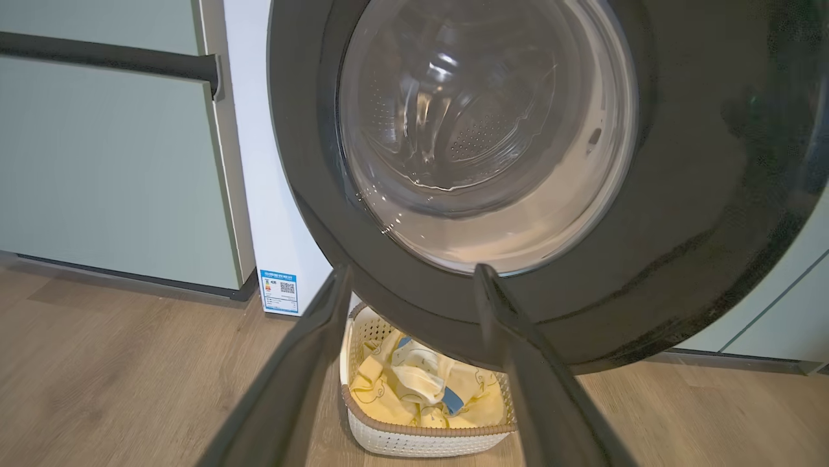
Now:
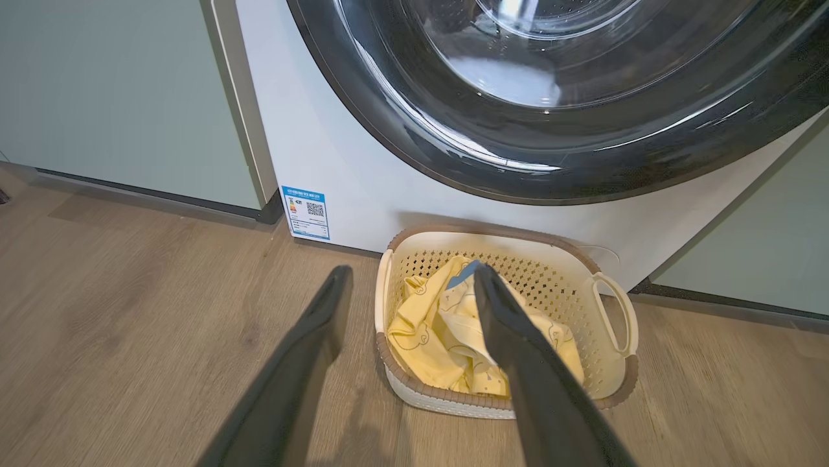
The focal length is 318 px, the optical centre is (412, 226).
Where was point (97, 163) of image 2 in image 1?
[92, 251]
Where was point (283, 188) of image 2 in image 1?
[261, 271]
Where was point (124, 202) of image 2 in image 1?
[104, 284]
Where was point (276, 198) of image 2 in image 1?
[252, 279]
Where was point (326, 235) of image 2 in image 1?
[295, 309]
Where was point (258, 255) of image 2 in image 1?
[232, 330]
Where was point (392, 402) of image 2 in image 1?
[355, 452]
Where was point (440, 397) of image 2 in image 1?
[397, 432]
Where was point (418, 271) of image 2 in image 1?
[374, 336]
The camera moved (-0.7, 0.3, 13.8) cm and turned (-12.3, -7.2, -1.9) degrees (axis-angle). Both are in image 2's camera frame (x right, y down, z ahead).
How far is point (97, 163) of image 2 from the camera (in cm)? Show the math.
Match in image 1: (92, 251)
Lens distortion: too large to triangulate
Depth ~ 49.7 cm
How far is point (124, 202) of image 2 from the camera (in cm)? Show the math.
Match in image 1: (104, 284)
Lens distortion: too large to triangulate
Depth ~ 62.8 cm
